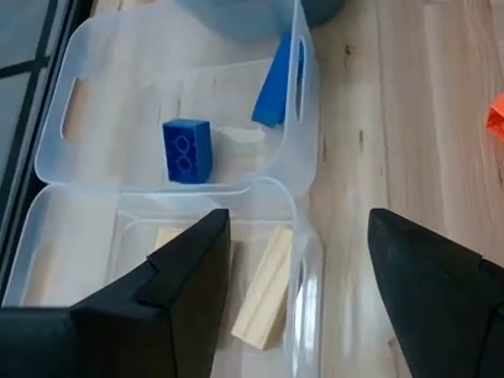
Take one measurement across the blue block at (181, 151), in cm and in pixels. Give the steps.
Physical span ~ 3.7 cm
Endpoints: (166, 151), (211, 151)
Span in the image = 211 - 166 = 45 px
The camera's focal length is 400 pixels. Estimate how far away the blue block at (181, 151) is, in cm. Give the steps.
Distance = focal length * physical span / span in the image = 400 * 3.7 / 45 = 32.9 cm
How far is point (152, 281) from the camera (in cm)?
6.6
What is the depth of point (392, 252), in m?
0.090
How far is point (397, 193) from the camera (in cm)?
26.4
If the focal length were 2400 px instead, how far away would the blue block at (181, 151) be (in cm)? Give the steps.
Distance = focal length * physical span / span in the image = 2400 * 3.7 / 45 = 197.3 cm
